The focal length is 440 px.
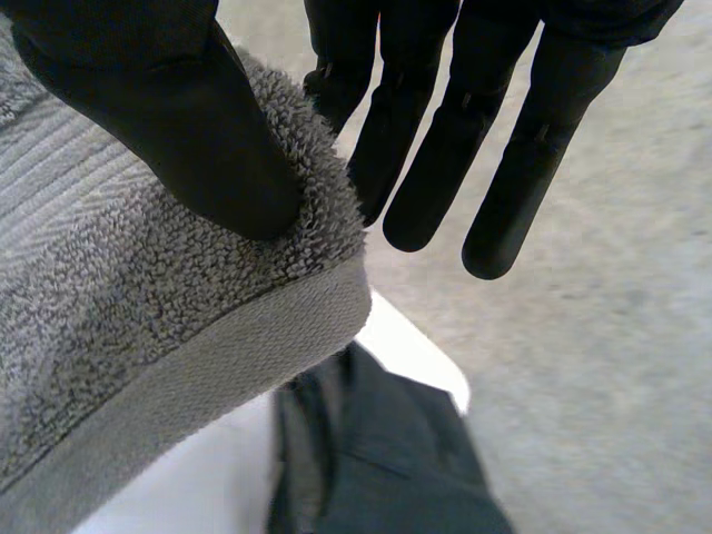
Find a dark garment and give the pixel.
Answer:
(378, 456)

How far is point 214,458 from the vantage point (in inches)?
14.39

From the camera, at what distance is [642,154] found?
539 mm

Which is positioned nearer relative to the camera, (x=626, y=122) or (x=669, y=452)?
(x=626, y=122)

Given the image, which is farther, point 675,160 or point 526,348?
point 526,348

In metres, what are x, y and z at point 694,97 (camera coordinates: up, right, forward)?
(0.191, 0.395, 0.500)

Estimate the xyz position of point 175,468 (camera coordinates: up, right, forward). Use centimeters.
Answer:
(-16.1, -13.9, 34.2)

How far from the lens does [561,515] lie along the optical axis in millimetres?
762

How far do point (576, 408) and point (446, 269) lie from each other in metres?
0.30

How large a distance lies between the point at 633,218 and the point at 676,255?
70mm

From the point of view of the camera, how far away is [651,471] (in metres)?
0.66

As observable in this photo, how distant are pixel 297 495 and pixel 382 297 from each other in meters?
0.45

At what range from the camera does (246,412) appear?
41.5 centimetres

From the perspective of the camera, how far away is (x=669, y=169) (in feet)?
1.75

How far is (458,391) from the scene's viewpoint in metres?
0.69

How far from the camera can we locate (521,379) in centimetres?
70.8

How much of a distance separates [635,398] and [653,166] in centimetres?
33.9
